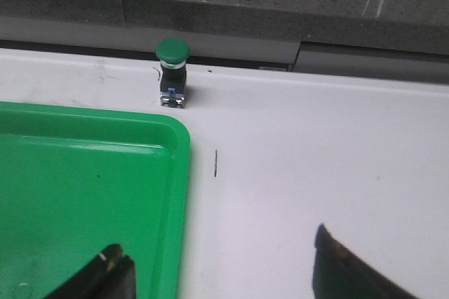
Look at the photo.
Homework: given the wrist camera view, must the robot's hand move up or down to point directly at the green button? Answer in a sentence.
To aim directly at the green button, the end effector must shift, in its own camera frame, up.

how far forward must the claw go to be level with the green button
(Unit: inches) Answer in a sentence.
The green button lies ahead of the gripper tips, along the gripper axis, by 12.8 in.

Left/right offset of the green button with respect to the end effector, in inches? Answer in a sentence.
The left/right displacement of the green button relative to the tool tip is 2.0 in to the left.

